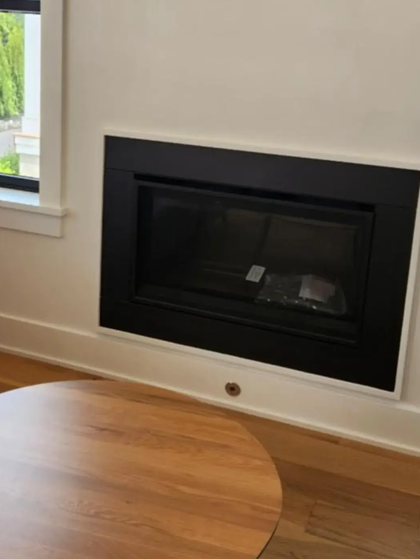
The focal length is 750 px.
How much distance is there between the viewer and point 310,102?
236cm

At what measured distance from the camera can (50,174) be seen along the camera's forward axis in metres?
2.73

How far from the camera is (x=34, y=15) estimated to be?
2.68m

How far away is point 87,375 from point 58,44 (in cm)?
126

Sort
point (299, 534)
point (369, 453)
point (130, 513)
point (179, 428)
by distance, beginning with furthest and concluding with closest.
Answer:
point (369, 453)
point (299, 534)
point (179, 428)
point (130, 513)

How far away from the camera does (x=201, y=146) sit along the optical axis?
2.51 metres

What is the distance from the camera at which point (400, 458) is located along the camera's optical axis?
8.46ft

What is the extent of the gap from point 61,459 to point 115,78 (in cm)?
140

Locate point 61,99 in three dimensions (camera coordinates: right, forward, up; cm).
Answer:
(-54, 262, 65)

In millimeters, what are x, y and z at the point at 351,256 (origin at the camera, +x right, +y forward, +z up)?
(462, 2534, 82)

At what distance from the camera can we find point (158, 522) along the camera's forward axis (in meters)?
1.54

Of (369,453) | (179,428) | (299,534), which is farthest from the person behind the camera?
(369,453)

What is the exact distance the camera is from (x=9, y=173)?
2970mm

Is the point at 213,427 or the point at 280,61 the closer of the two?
the point at 213,427

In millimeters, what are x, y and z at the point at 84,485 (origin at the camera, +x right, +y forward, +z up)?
(-266, 1620, -428)

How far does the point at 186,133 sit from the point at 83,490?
4.37 feet

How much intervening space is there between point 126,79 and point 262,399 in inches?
47.9

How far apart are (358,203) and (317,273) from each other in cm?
31

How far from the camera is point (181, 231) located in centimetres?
272

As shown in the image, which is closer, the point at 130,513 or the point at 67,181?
the point at 130,513

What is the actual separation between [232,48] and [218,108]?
0.20 m

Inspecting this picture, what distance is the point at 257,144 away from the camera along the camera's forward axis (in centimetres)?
246

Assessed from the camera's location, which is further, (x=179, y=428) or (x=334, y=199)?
(x=334, y=199)
